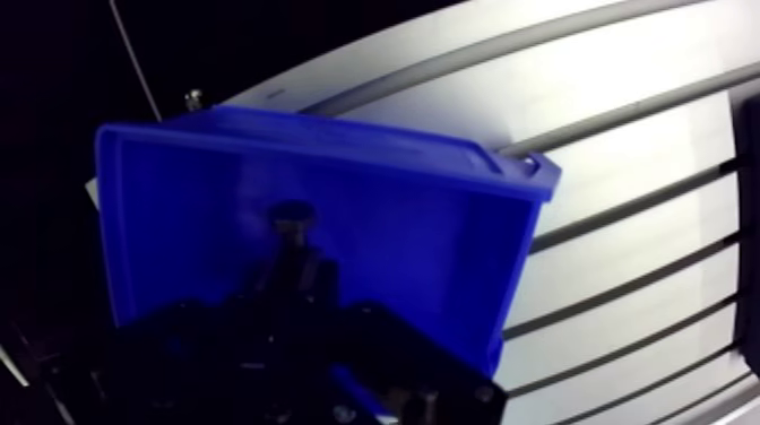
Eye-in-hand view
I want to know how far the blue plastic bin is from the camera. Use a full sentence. Judging by eye, the blue plastic bin is 211 millimeters from the camera.
